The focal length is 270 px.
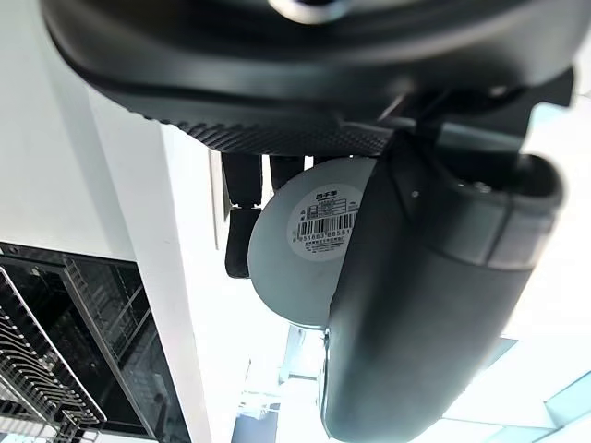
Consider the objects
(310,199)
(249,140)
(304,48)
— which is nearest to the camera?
(304,48)

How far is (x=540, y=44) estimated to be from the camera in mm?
38

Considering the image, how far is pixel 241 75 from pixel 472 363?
0.217 feet

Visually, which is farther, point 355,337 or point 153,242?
point 153,242

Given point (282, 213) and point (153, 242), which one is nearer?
point (282, 213)

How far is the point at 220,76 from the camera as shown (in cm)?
4.2

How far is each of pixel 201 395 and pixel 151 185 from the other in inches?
12.38

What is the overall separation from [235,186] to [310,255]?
60 mm

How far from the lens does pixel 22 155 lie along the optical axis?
21.2 centimetres

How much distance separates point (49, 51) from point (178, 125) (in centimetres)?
18.0

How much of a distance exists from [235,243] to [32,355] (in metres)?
0.510

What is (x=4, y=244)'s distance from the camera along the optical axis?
27.5 centimetres

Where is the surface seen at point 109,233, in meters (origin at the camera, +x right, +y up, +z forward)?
(-0.181, 0.000, 0.251)

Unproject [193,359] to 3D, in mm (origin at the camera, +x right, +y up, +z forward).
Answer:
(-130, -143, 314)

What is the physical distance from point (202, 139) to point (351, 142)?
0.047 meters

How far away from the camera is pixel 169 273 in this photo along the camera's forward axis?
0.231 meters

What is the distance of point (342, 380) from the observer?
0.223 feet

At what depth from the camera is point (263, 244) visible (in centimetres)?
10.9

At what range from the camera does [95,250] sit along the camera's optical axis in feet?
0.879

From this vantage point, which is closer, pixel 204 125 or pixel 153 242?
pixel 204 125

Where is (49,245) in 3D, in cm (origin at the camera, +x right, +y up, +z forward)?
(-25.5, -1.0, 26.9)

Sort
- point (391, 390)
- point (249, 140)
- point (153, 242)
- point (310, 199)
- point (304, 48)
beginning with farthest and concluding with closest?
point (153, 242), point (310, 199), point (249, 140), point (391, 390), point (304, 48)

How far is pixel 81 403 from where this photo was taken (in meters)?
0.515
